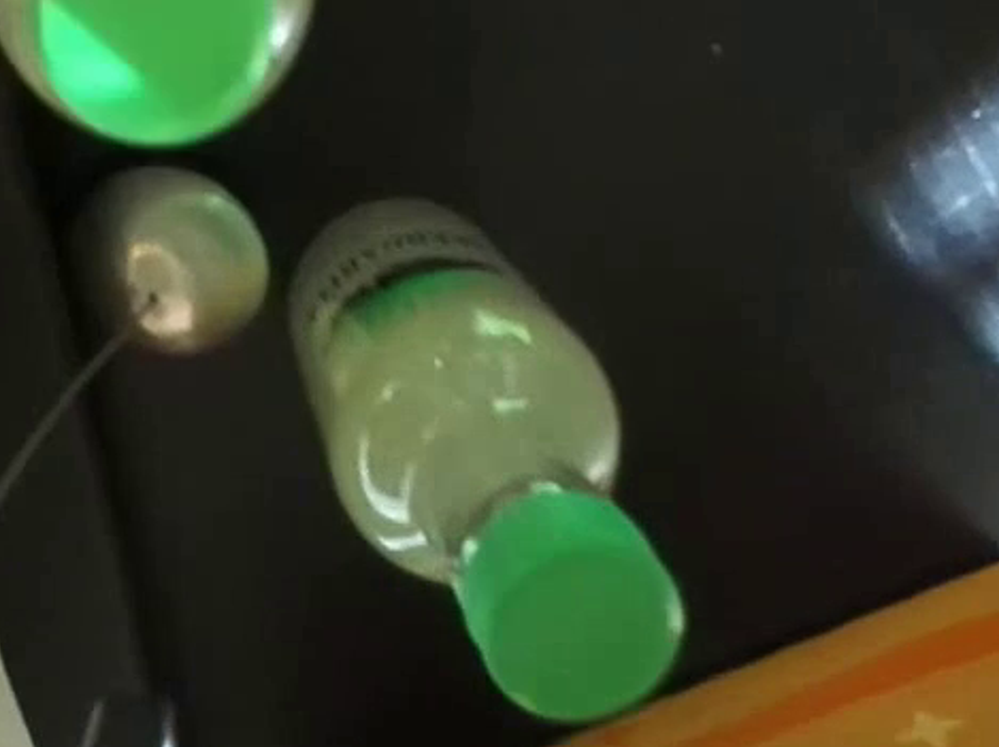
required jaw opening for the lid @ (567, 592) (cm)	2.5
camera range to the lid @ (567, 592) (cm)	19.6
